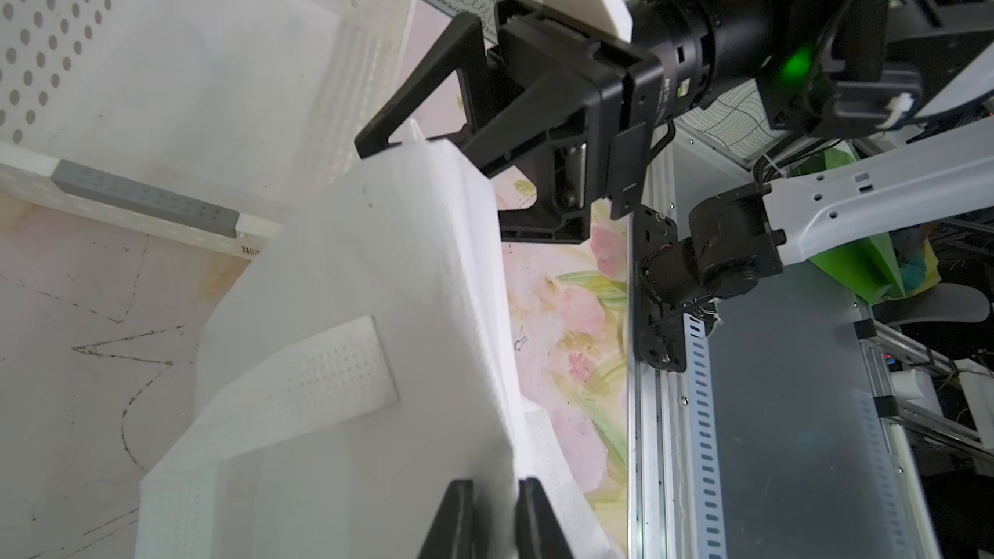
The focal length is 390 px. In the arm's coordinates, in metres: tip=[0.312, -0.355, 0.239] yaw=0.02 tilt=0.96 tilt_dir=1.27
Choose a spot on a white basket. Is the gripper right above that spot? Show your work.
White basket: at (197, 68)
Where the gripper would land: (494, 501)
Gap right in the picture ≈ -0.174 m
Gap up in the picture ≈ 0.291 m
Picture right, in the arm's axes = (cos(yaw), sin(yaw)) = (cos(0.02), sin(0.02)) = (1.000, 0.020)
Picture up, in the arm's axes = (-sin(yaw), cos(yaw)) = (-0.020, 1.000)
Move = gap right * picture right + gap up * picture up = -0.174 * (1.000, 0.020) + 0.291 * (-0.020, 1.000) = (-0.180, 0.288) m
Goal = tip + move = (0.312, -0.355) + (-0.180, 0.288) = (0.132, -0.067) m
Length of the move = sqrt((-0.180)^2 + 0.288^2) = 0.340 m
Lined up (within 0.02 m)? 0.340 >= 0.02, so no
